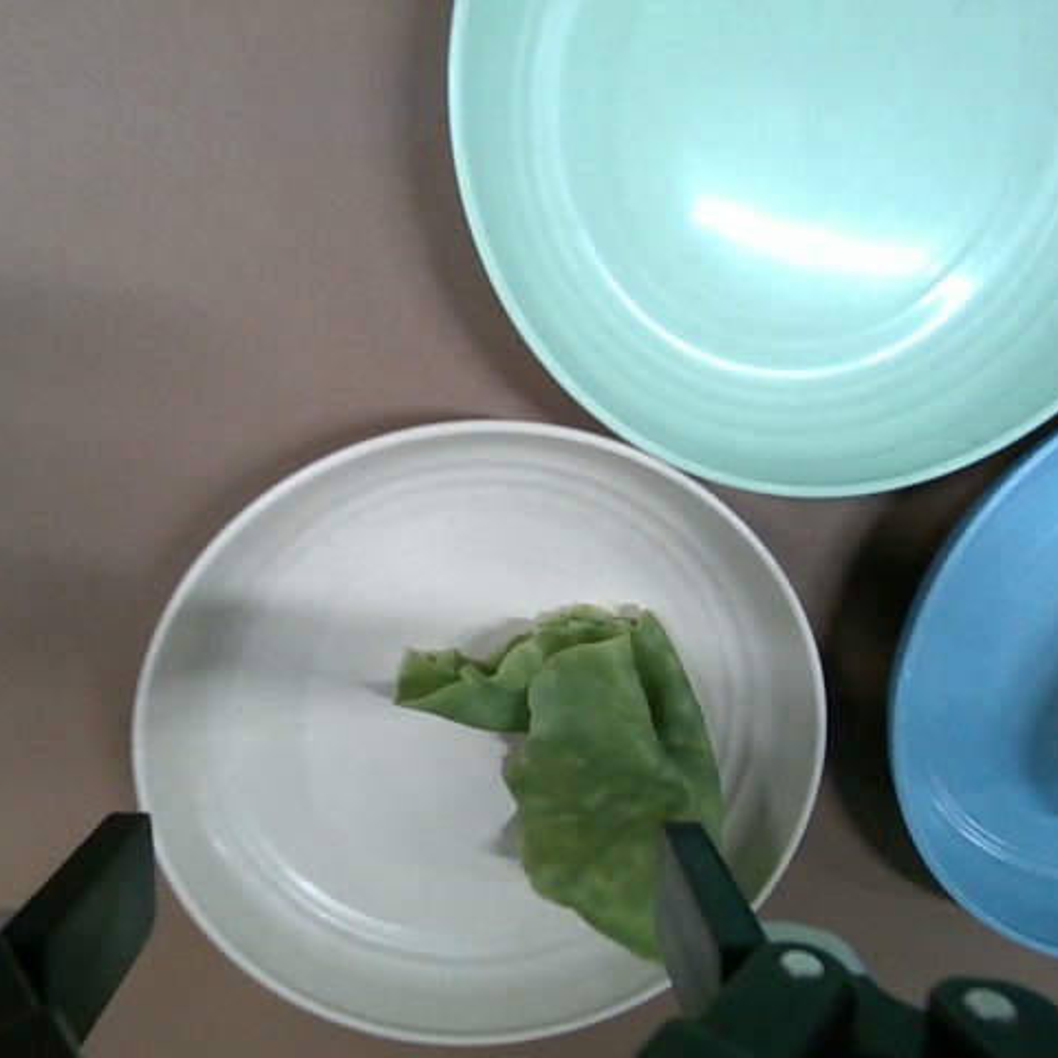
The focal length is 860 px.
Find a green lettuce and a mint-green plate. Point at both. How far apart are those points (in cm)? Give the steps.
Green lettuce: pixel (613, 761), depth ≈ 25.0 cm
Mint-green plate: pixel (823, 243), depth ≈ 23.0 cm
Gap in the image plane ≈ 15.5 cm
Depth gap = 25.0 − 23.0 = 2.0 cm
Straight-line distance = √(gap in the image plane² + depth gap²) = √(15.5² + 2.0²) = 15.6 cm
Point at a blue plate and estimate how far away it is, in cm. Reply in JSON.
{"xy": [1034, 616], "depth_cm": 26.5}
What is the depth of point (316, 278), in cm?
23.2
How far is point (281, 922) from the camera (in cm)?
26.8
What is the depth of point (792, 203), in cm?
22.7
